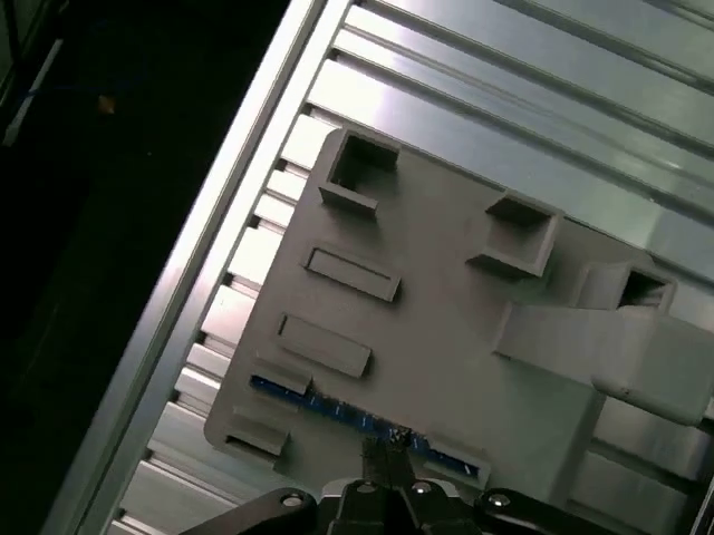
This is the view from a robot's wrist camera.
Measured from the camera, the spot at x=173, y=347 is 27 centimeters away.
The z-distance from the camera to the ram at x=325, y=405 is 25 centimeters.
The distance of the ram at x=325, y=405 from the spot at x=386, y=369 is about 4 centimeters.
